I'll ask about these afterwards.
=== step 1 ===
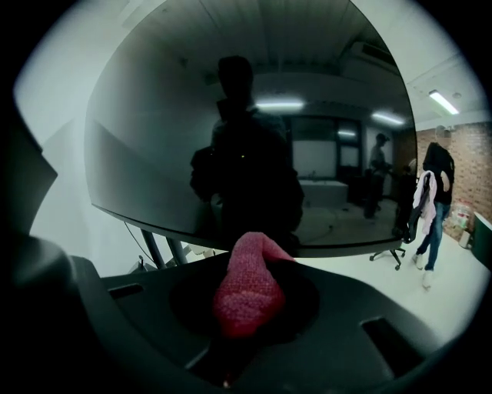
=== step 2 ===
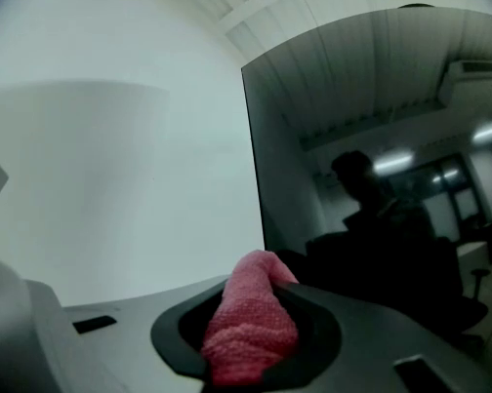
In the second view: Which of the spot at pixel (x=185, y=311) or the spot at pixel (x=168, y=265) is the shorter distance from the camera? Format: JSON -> {"result": "spot at pixel (x=185, y=311)"}
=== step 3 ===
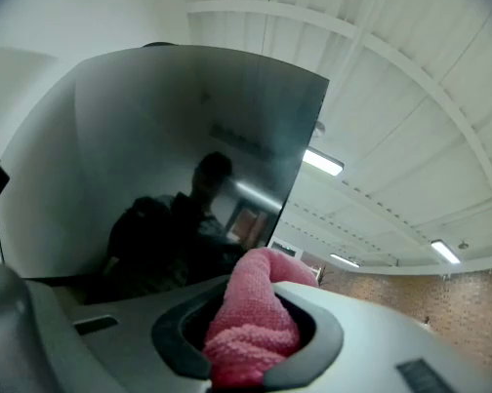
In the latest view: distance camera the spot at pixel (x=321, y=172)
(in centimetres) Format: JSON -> {"result_cm": 205.1}
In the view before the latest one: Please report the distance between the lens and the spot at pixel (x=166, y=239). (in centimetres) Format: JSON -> {"result_cm": 17.7}
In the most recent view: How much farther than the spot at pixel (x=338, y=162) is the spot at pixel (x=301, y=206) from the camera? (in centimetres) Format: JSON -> {"result_cm": 190.4}
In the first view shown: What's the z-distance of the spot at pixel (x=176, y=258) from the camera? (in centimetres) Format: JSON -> {"result_cm": 38.0}
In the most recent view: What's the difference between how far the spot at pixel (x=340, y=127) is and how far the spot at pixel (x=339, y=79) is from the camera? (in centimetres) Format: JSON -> {"result_cm": 38.7}
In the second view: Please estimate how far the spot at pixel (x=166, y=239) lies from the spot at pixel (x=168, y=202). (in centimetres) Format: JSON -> {"result_cm": 5.3}
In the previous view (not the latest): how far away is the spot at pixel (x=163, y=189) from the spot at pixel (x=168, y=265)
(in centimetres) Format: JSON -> {"result_cm": 10.5}
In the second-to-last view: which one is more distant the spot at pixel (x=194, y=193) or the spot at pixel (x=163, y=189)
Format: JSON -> {"result": "spot at pixel (x=194, y=193)"}
